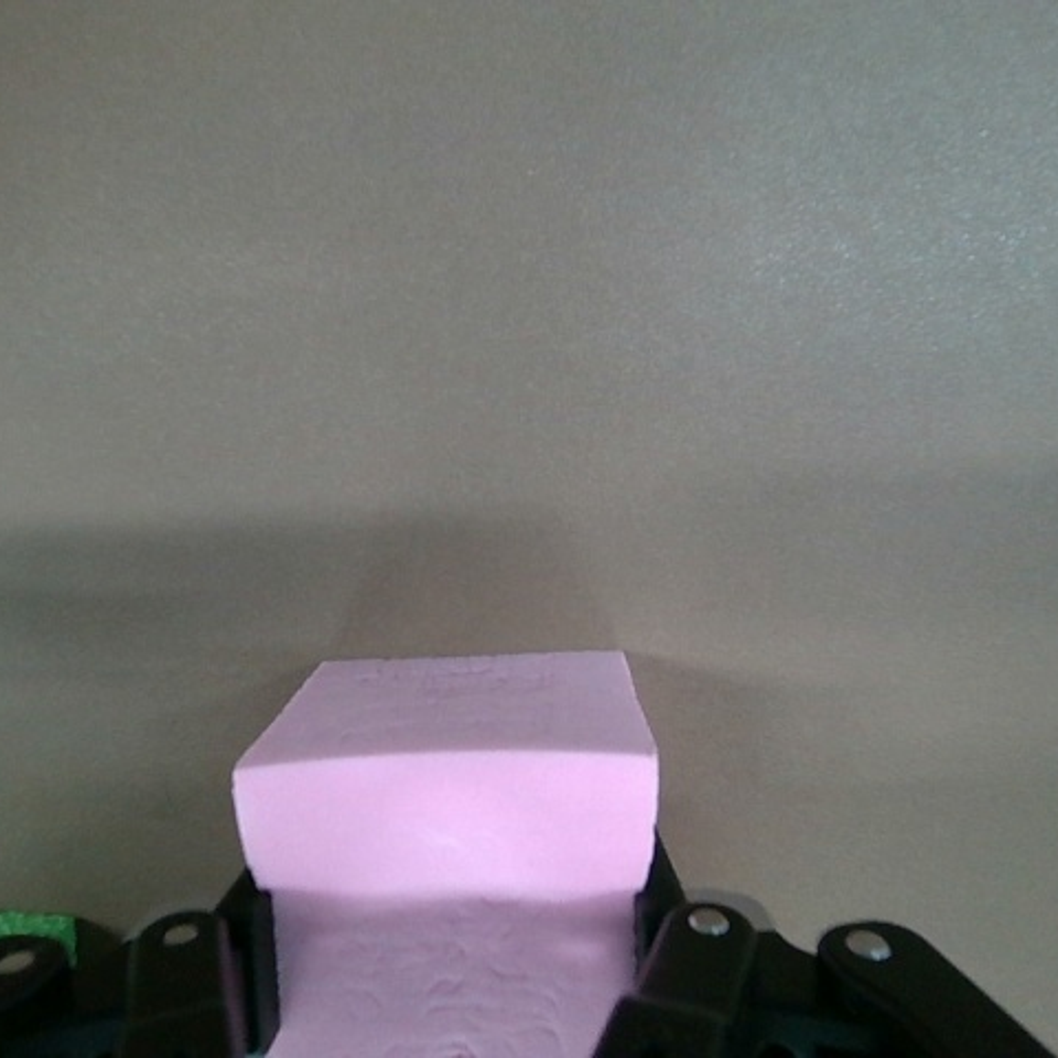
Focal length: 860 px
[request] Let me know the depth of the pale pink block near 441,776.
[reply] The distance between the lens and the pale pink block near 441,776 is 12cm.
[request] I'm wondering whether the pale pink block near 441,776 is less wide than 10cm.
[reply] yes
